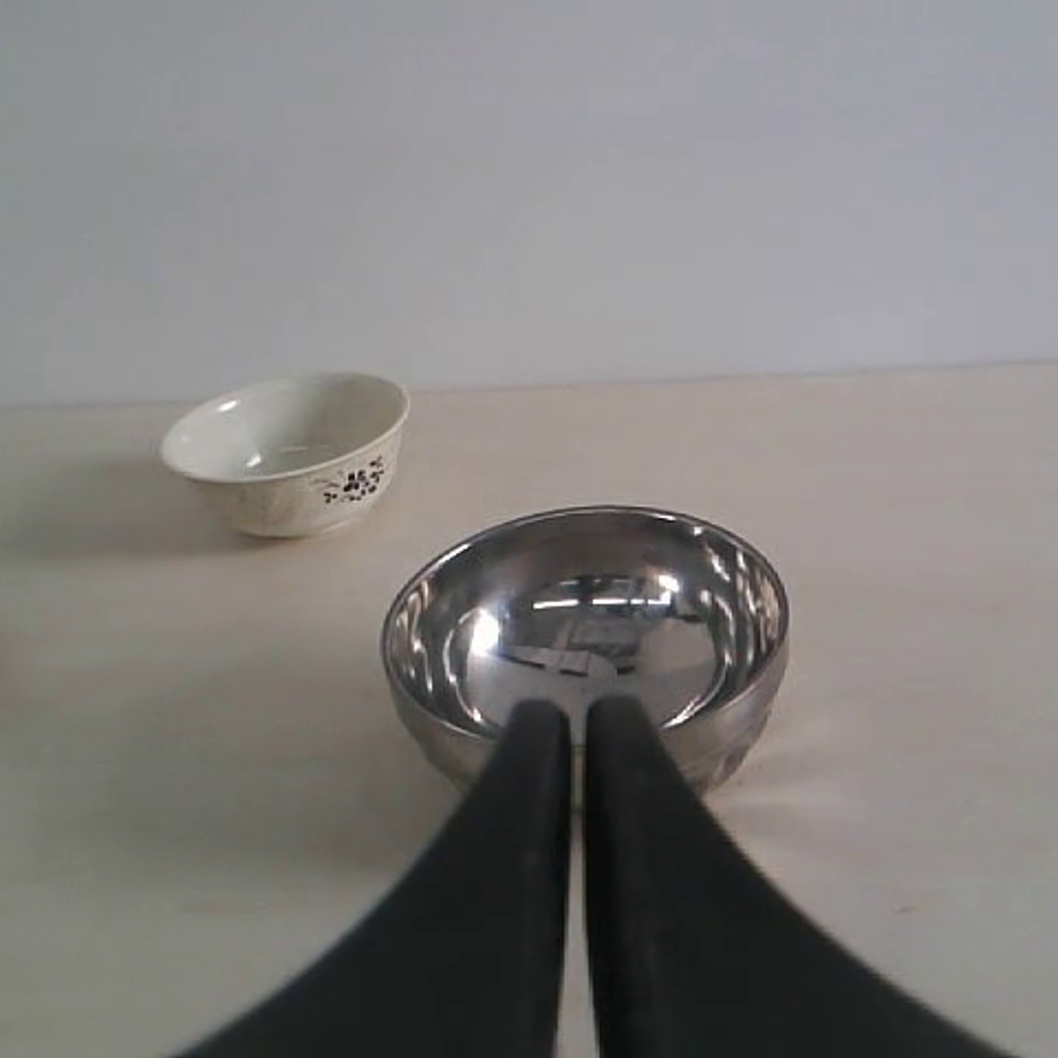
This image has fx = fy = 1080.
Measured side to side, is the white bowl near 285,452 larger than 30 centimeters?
no
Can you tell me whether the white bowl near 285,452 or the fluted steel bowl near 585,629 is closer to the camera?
the fluted steel bowl
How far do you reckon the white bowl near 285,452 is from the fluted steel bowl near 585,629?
277 millimeters
